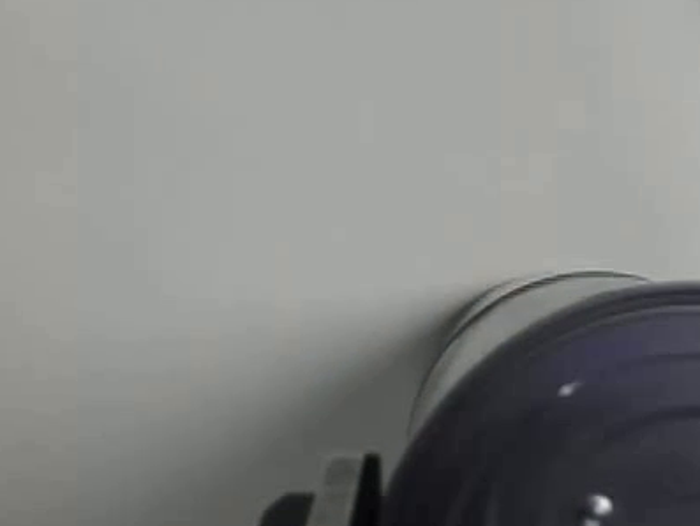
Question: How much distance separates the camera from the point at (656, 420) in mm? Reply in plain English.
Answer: 144 millimeters from the camera.

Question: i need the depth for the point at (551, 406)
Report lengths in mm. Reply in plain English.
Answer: Roughly 146 millimeters from the viewpoint.

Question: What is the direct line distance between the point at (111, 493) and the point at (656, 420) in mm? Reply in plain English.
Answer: That's roughly 238 millimeters.

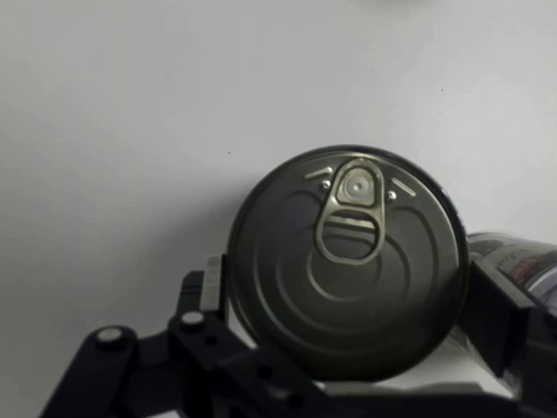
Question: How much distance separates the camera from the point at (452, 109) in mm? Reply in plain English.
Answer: 296 millimeters from the camera.

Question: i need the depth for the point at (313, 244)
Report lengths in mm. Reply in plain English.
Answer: Roughly 149 millimeters from the viewpoint.

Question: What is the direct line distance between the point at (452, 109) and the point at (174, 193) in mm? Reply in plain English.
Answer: That's roughly 175 millimeters.

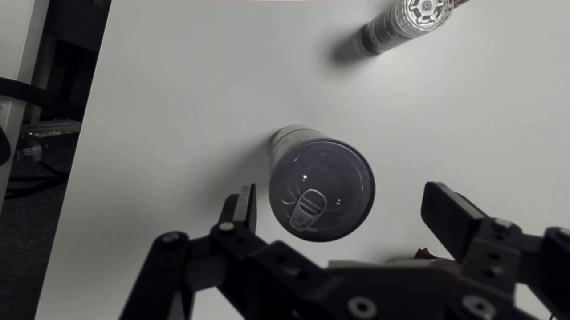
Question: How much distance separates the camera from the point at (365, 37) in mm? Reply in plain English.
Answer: 382 millimeters from the camera.

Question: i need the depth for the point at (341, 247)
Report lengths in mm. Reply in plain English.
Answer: Roughly 444 millimeters from the viewpoint.

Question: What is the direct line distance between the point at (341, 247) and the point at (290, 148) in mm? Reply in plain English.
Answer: That's roughly 278 millimeters.

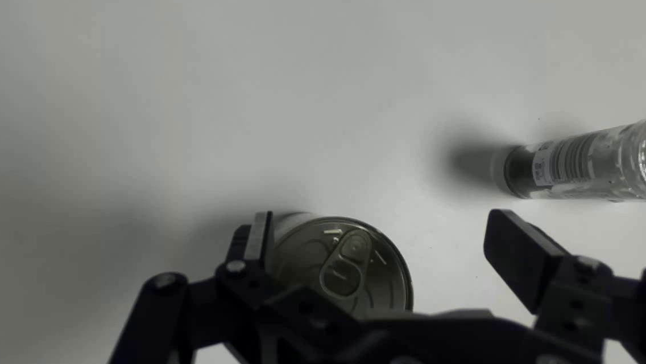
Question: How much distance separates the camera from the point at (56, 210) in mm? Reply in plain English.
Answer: 254 millimeters from the camera.

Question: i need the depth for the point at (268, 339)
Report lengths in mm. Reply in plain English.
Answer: Roughly 94 millimeters from the viewpoint.

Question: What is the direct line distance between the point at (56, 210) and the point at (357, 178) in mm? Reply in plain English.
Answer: That's roughly 210 millimeters.

